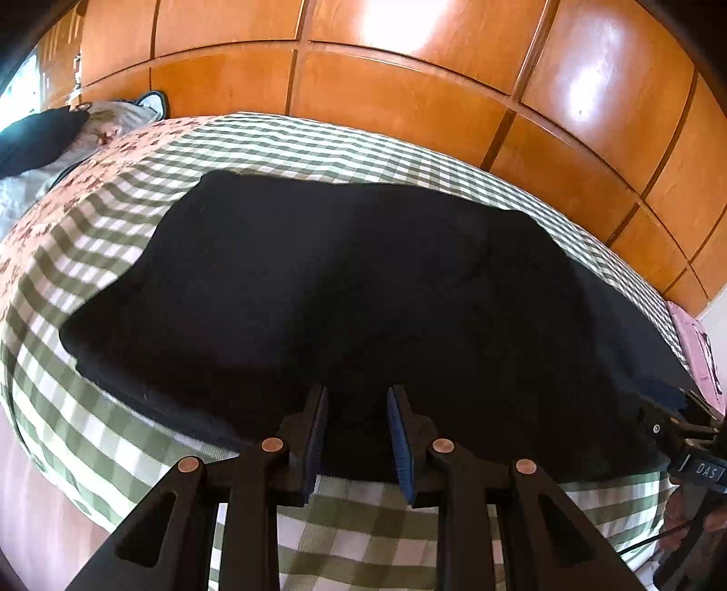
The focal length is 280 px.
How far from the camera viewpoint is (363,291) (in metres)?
0.181

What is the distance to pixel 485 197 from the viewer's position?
32.5 centimetres

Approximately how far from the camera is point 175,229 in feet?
0.543

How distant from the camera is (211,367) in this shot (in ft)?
0.444

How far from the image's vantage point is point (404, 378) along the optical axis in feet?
0.497

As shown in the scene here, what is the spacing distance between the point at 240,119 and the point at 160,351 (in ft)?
1.430

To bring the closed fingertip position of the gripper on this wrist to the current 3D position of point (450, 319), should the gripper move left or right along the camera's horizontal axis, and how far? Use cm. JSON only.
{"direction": "right", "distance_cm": 6.4}

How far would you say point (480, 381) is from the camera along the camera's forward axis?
15.8cm

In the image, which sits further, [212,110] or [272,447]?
[212,110]

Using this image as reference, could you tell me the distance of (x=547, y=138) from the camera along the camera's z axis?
346 millimetres

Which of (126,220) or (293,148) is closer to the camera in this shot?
(126,220)

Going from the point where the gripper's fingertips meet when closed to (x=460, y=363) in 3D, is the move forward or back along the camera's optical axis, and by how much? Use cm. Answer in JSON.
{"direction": "forward", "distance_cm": 3.2}

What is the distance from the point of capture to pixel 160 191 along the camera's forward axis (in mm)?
221

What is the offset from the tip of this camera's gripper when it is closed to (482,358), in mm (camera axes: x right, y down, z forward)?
(83, -4, 36)

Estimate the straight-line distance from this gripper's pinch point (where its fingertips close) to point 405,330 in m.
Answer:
0.056

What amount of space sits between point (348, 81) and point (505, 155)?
318 millimetres

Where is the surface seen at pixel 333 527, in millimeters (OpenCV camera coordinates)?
(-10, 93, 94)

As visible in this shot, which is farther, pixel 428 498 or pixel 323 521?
pixel 323 521

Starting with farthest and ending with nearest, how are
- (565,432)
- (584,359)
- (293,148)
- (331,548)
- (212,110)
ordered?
1. (212,110)
2. (293,148)
3. (584,359)
4. (565,432)
5. (331,548)

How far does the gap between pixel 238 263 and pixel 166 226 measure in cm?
7.5

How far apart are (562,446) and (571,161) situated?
1.714 feet

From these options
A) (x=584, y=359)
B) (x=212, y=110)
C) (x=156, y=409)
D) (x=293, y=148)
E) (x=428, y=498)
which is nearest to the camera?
(x=428, y=498)

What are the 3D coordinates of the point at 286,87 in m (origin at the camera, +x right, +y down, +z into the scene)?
(-0.131, -0.425, 0.385)

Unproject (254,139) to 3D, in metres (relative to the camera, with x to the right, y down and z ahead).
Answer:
(-0.144, -0.246, 0.321)

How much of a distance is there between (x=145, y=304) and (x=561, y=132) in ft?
2.089

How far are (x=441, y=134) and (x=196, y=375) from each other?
1.688 ft

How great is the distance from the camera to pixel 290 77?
0.369 m
